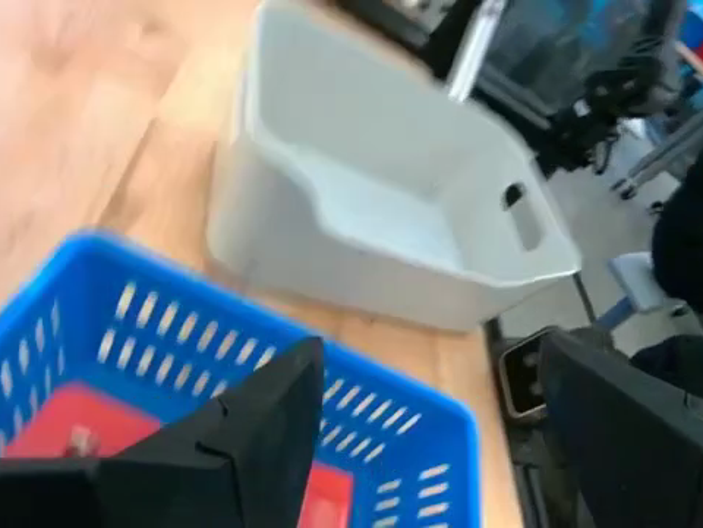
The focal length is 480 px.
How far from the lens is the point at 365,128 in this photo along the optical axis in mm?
323

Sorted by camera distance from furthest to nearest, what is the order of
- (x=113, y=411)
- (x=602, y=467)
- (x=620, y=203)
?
(x=620, y=203)
(x=113, y=411)
(x=602, y=467)

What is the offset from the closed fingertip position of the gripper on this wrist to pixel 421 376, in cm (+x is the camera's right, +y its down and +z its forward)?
(2.1, 4.3, 15.7)

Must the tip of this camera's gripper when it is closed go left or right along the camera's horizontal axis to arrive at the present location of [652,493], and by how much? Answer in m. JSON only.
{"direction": "right", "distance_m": 0.025}

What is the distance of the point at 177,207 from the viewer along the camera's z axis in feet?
0.815

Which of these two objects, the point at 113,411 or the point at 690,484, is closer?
the point at 690,484

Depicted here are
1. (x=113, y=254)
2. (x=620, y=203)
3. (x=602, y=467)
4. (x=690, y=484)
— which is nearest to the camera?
(x=690, y=484)

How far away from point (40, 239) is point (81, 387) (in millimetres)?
67

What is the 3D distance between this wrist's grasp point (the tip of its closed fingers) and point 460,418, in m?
0.085

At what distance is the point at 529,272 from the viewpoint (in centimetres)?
28.5

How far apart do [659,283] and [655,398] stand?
68.1 cm

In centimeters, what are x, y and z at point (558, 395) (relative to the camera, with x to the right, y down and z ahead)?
(4.2, 2.7, 9.3)

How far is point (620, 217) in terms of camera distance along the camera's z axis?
2.819 m

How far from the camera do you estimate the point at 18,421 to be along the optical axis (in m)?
0.152

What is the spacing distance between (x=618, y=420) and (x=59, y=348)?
16.2 centimetres

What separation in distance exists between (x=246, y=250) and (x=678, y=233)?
584 millimetres

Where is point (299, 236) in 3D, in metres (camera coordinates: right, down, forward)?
(-0.022, -0.012, 0.206)

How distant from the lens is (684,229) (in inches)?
22.13

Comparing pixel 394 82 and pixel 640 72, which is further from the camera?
pixel 640 72

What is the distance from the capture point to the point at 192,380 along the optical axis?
0.179m

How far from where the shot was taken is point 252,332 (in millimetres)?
165

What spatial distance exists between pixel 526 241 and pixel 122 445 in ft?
0.796

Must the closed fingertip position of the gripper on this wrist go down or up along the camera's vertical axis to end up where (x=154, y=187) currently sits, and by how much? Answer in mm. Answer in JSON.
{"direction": "up", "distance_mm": 59}

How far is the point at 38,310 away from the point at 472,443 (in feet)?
0.483

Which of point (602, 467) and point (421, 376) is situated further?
point (421, 376)

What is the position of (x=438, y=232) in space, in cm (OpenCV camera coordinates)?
(6.7, -2.4, 36.0)

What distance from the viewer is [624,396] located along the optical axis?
71 millimetres
